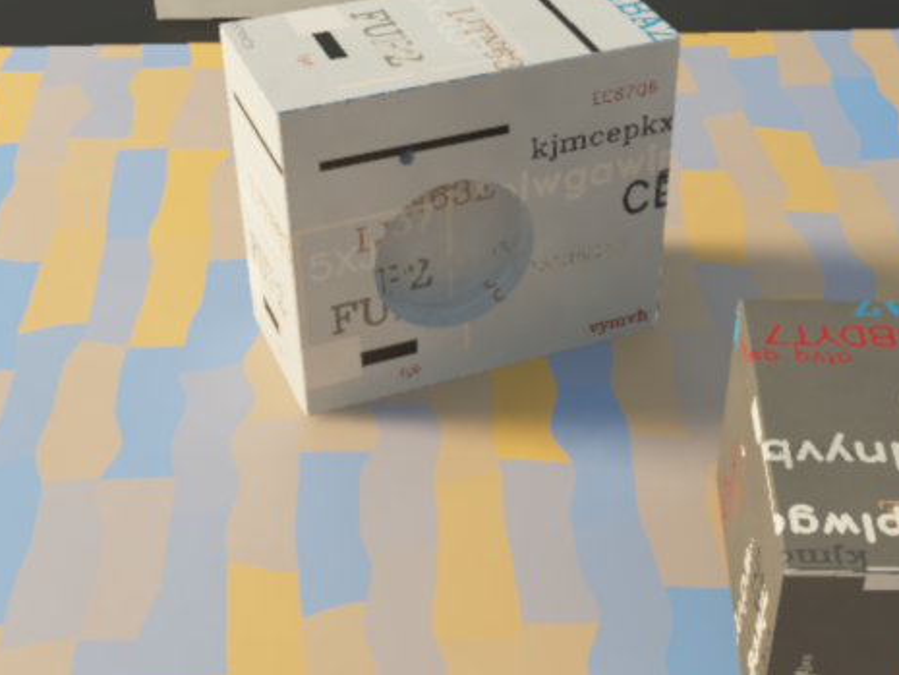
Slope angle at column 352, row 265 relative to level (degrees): 90 degrees
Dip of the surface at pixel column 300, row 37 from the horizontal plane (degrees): 0 degrees
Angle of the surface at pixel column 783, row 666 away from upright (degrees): 0 degrees
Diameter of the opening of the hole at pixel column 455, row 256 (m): 0.04 m
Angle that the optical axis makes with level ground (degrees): 37 degrees
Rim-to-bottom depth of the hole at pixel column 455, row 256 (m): 0.01 m
